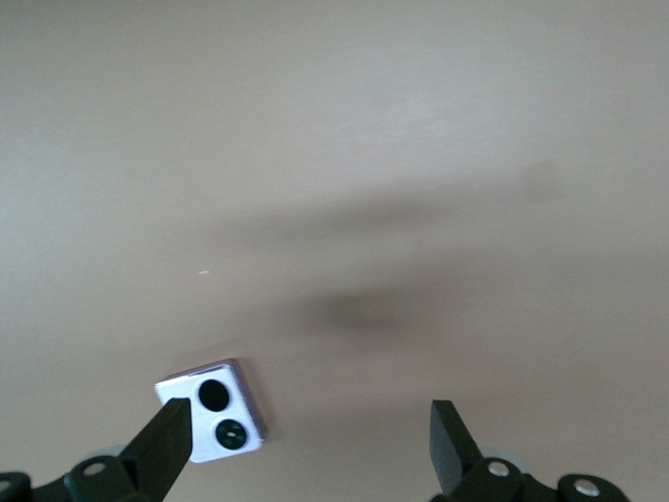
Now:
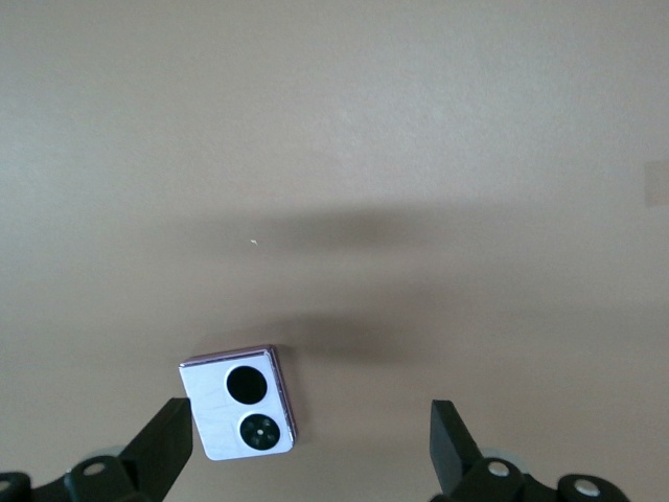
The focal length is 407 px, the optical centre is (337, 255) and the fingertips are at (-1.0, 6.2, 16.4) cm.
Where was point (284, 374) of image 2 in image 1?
[249, 382]
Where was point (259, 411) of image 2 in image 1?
[228, 417]
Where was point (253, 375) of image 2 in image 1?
[219, 387]
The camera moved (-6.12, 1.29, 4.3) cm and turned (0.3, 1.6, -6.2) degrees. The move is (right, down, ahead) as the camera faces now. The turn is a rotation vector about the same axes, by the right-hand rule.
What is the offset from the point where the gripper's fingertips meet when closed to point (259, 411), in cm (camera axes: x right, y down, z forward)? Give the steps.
Same point in image 1: (228, 417)
Lens distortion: small
Without the rotation = (228, 417) rotated by (-0.3, -1.6, 6.2) degrees = (198, 407)
Parallax in x = 198 - 259 = -61 px
Pixels from centre = 198 - 337 = -139 px
Depth = (focal length * move right - pixels from centre * move ahead) / parallax = (407 * (-6.12) - (-139) * 4.3) / (-61) = (-2490.84 - (-597.7)) / (-61) = -1893.14 / (-61) = 31.0 cm
Right of the camera = (x - centre x) * depth / focal length = (259 - 337) * 31.0 / 407 = -5.9 cm
Down from the camera = (y - centre y) * depth / focal length = (411 - 255) * 31.0 / 407 = 11.9 cm
From the fingertips = (right, down, depth) - fingertips = (-5.9, 11.9, 31.0) - (-1.0, 6.2, 16.4) = (-4.9, 5.7, 14.6) cm
Between the fingers? no
